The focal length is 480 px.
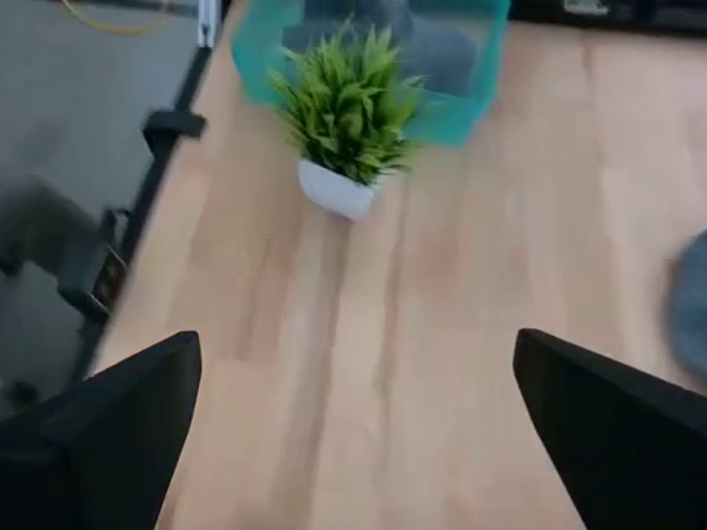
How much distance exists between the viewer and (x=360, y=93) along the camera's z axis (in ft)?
1.096

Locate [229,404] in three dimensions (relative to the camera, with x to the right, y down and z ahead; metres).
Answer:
(-0.096, 0.106, 0.355)

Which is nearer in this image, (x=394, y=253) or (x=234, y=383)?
(x=234, y=383)

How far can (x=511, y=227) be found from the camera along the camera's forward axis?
453mm

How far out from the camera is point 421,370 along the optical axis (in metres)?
0.382

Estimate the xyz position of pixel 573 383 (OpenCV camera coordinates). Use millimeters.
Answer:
(39, 21, 89)

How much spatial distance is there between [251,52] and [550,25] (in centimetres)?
36.8

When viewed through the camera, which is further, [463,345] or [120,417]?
[463,345]

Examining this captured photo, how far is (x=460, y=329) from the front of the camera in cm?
40.2

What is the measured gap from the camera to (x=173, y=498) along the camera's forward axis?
0.322 metres

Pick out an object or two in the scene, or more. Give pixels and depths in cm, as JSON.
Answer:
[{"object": "white pot", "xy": [338, 190], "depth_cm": 40.3}]

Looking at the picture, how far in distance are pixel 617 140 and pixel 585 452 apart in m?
0.512

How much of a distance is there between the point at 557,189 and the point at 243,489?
0.389 meters

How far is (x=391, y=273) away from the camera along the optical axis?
42.0 cm

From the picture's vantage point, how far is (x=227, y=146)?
470 millimetres

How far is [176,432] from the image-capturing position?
0.089 m

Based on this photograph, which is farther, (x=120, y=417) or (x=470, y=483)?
(x=470, y=483)

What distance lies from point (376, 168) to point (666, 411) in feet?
1.029
